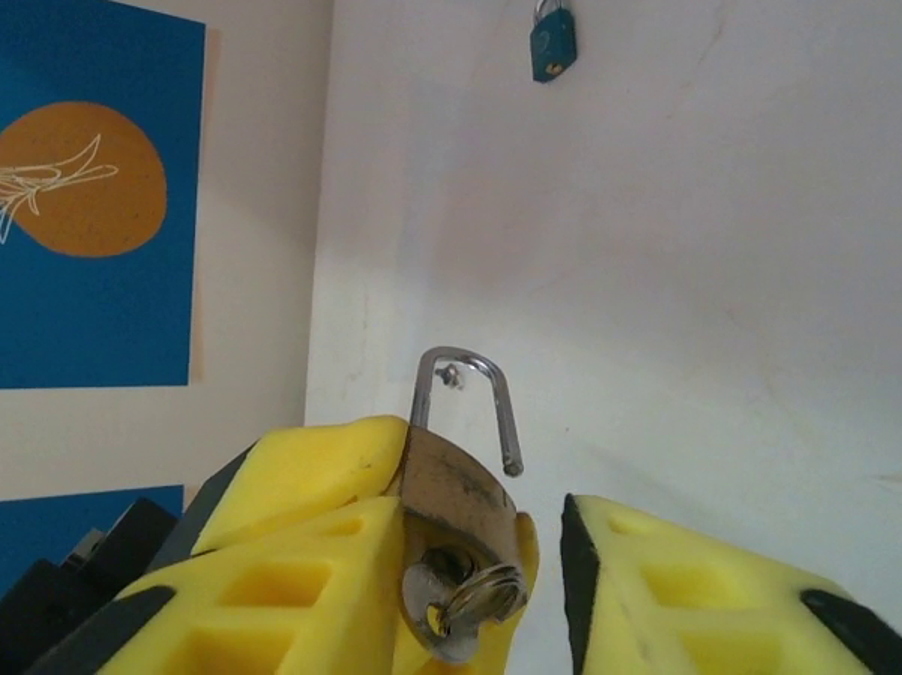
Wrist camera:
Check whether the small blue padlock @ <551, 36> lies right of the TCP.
Yes.
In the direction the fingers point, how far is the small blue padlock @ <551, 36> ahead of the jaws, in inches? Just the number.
9.1
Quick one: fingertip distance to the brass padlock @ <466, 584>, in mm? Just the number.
12
